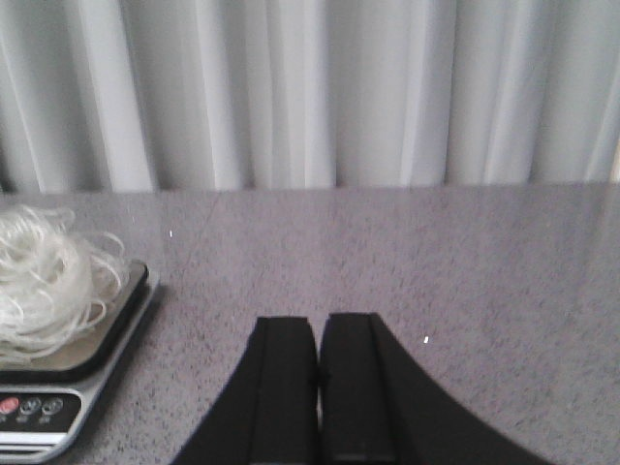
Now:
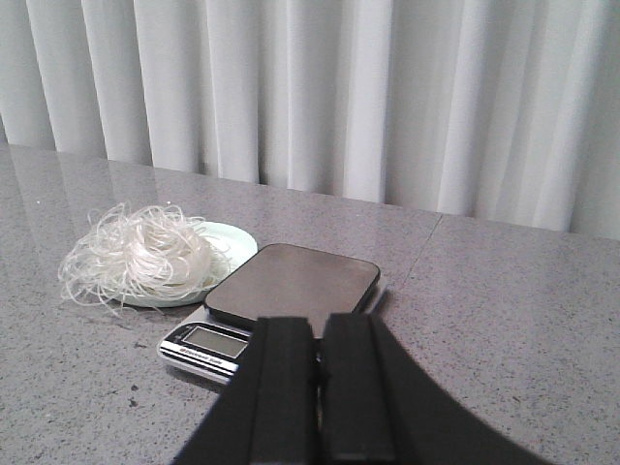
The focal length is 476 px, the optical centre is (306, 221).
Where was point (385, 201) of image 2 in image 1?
[160, 189]
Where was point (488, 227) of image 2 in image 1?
[265, 196]
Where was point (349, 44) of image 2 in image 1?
[76, 18]
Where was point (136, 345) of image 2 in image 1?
out of view
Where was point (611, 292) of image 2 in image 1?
[372, 235]
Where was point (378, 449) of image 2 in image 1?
on the gripper
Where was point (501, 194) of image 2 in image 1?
[272, 162]
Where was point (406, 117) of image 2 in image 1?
[162, 95]
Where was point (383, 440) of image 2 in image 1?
on the gripper
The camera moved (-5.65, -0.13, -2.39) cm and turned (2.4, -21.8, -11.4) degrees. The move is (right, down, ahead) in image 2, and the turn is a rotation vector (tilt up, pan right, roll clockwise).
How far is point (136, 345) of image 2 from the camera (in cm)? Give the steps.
Match in image 1: out of view, so can't triangulate
Estimated depth ≈ 43.9 cm
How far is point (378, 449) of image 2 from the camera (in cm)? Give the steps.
Match in image 1: it moves with the camera, so can't triangulate
Estimated depth ≈ 7.0 cm
